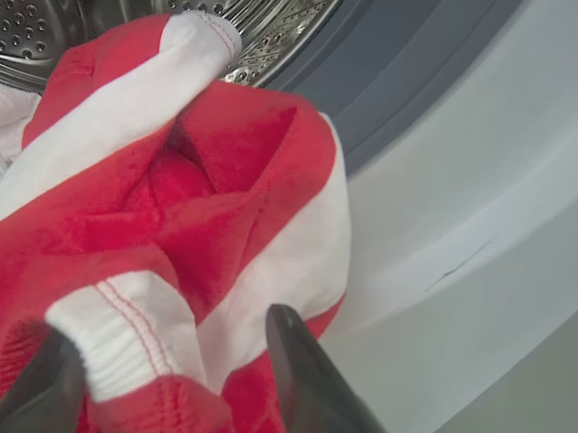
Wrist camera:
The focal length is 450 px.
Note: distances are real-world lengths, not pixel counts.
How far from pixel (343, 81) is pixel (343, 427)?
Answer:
Approximately 13.9cm.
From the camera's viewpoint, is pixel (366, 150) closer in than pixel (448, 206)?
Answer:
Yes.
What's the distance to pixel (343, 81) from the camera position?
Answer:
The camera is 18.0cm from pixel (343, 81).
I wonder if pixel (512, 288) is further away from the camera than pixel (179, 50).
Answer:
Yes.
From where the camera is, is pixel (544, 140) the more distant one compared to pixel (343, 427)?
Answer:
Yes.
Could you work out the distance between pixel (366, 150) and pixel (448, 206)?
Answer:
Looks like 5.6cm.
